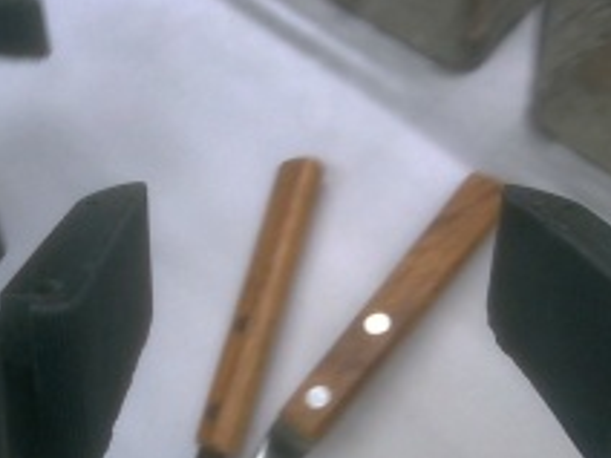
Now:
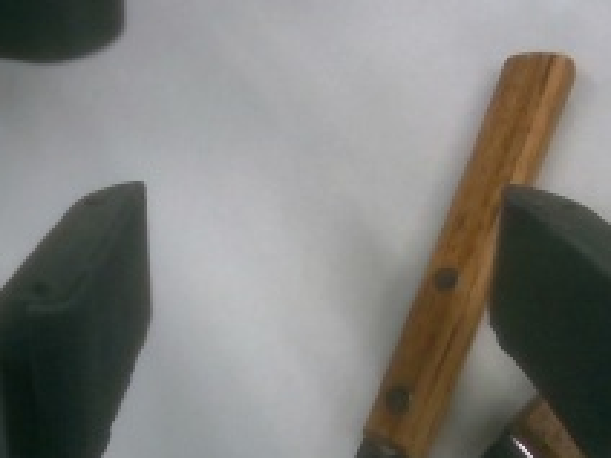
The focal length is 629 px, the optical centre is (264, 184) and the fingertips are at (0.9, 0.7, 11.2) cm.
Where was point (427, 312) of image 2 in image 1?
[232, 349]
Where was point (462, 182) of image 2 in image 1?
[254, 254]
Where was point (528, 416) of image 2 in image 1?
[285, 404]
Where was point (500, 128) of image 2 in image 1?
[275, 213]
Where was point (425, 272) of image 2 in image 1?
[231, 320]
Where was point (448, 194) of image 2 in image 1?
[245, 264]
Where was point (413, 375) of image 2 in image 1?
[222, 395]
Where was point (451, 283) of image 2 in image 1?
[244, 327]
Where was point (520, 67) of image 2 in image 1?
[285, 170]
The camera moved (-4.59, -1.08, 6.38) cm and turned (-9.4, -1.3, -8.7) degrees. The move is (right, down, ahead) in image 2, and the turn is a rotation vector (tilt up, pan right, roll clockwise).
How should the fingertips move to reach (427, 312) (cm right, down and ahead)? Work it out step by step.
Match in image 1: (232, 349)
Lens distortion: small
Without the rotation = (232, 349) rotated by (9.4, 1.3, 8.7) degrees = (231, 237)
Parallax in x = 231 - 427 = -196 px
Pixels from centre = 231 - 264 = -33 px
Depth = (focal length · move right - pixels from centre · move ahead) / parallax = (629 · (-4.59) - (-33) · 6.38) / (-196) = (-2887.11 - (-210.54)) / (-196) = -2676.57 / (-196) = 13.7 cm
Right of the camera = (x - centre x) · depth / focal length = (427 - 264) · 13.7 / 629 = 3.6 cm
Down from the camera = (y - centre y) · depth / focal length = (312 - 184) · 13.7 / 629 = 2.8 cm
Offset = (right, down, depth) - fingertips = (3.6, 2.8, 13.7) - (0.9, 0.7, 11.2) = (2.7, 2.1, 2.5) cm
Between the fingers? no
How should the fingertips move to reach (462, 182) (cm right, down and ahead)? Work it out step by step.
Match in image 1: (254, 254)
Lens distortion: small
Without the rotation = (254, 254) rotated by (9.4, 1.3, 8.7) degrees = (266, 150)
Parallax in x = 266 - 462 = -196 px
Pixels from centre = 266 - 264 = 2 px
Depth = (focal length · move right - pixels from centre · move ahead) / parallax = (629 · (-4.59) - 2 · 6.38) / (-196) = (-2887.11 - 12.76) / (-196) = -2899.87 / (-196) = 14.8 cm
Right of the camera = (x - centre x) · depth / focal length = (462 - 264) · 14.8 / 629 = 4.7 cm
Down from the camera = (y - centre y) · depth / focal length = (182 - 184) · 14.8 / 629 = 0.0 cm
Offset = (right, down, depth) - fingertips = (4.7, 0.0, 14.8) - (0.9, 0.7, 11.2) = (3.8, -0.7, 3.6) cm
Between the fingers? no
